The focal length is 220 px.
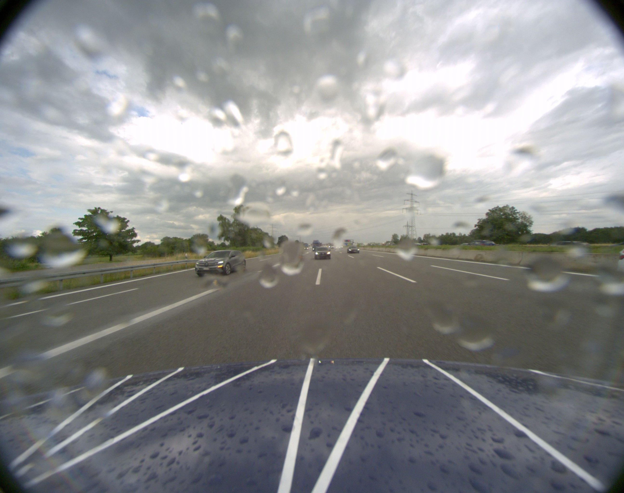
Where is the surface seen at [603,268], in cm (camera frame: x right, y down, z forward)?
(695, 47, 525)

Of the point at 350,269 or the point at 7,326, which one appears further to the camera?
the point at 350,269

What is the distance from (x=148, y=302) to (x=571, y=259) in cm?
1264

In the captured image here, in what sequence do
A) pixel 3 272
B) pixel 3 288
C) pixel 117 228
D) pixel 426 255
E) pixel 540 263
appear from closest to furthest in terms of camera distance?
pixel 540 263 < pixel 3 288 < pixel 3 272 < pixel 426 255 < pixel 117 228

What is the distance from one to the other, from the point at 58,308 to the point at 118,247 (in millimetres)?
41218

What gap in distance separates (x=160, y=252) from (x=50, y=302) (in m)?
52.1

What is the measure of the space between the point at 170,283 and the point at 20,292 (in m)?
5.01

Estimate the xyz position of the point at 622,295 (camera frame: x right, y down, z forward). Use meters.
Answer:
(6.89, 1.04, 4.88)

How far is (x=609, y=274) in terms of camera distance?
5127 millimetres

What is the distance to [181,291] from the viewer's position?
907 cm

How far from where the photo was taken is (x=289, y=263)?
21.5m

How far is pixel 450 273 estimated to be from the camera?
439 inches

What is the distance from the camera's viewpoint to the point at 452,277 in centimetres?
985

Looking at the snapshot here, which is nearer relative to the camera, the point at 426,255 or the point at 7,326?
the point at 7,326

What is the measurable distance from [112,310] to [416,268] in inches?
563

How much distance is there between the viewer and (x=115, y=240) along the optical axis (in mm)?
37603

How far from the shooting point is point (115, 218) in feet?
132

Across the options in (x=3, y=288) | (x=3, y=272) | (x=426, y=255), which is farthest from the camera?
(x=426, y=255)

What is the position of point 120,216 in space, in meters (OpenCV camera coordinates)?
(-35.20, -5.85, 39.92)

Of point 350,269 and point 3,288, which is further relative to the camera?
point 350,269

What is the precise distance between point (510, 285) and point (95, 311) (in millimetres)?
13535

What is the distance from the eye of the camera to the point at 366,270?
13526mm

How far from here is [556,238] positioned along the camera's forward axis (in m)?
6.53
